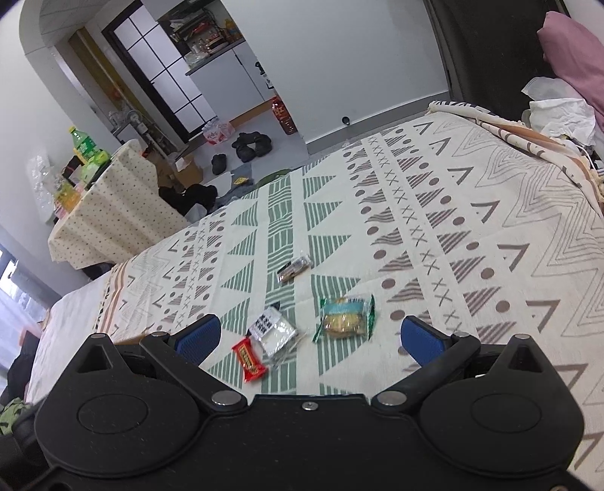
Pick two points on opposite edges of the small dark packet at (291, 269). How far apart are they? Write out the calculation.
Actual size ~ 5.6 cm
Endpoints: (277, 279), (309, 258)
Size in the image = sqrt((309 - 277)**2 + (279 - 258)**2) = 38 px
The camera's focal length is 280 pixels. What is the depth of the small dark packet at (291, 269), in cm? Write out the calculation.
Distance = focal length * actual size / size in the image = 280 * 5.6 / 38 = 41.3 cm
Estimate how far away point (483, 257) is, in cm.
28.9
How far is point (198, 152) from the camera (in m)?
2.482
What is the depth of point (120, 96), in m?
2.275
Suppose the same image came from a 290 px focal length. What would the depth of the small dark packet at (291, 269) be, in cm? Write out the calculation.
Distance = focal length * actual size / size in the image = 290 * 5.6 / 38 = 42.7 cm
